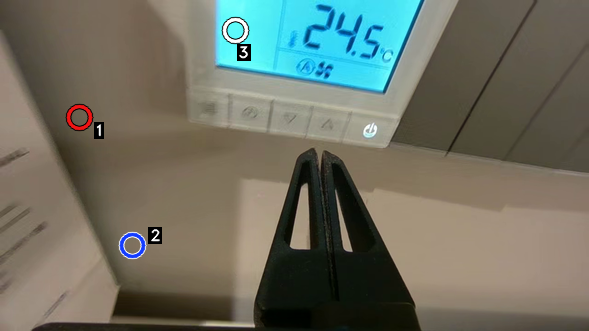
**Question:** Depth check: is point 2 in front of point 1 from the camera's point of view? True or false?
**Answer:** False

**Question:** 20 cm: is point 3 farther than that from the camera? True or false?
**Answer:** False

